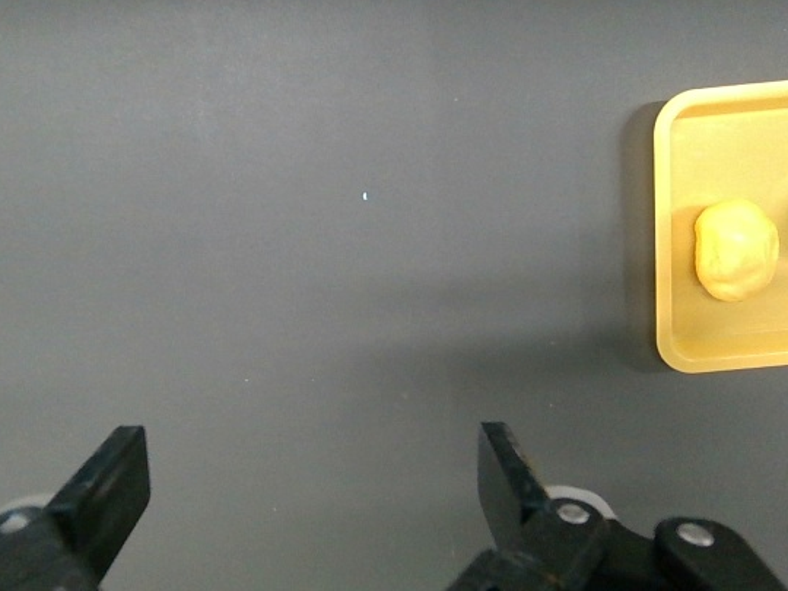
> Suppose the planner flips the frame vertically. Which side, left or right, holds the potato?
right
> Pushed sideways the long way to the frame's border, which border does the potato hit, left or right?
left
